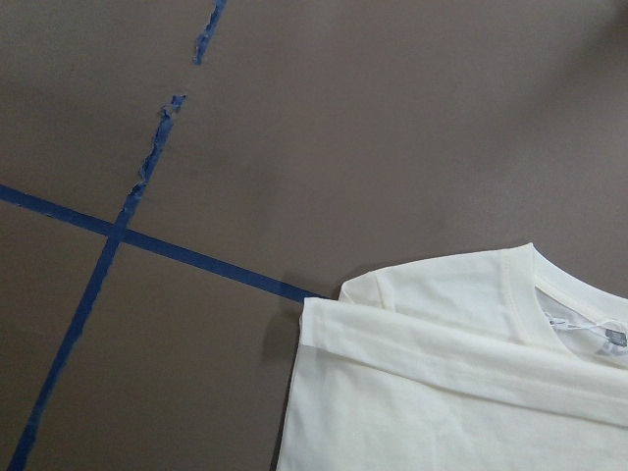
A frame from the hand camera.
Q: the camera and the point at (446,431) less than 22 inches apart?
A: Yes.
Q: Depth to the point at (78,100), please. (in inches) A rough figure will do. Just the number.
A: 13
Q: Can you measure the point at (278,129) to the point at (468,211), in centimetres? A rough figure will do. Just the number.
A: 16
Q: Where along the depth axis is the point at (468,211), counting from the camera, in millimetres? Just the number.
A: 362
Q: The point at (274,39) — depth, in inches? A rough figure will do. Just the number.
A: 15
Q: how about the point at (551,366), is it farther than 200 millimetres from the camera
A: Yes.
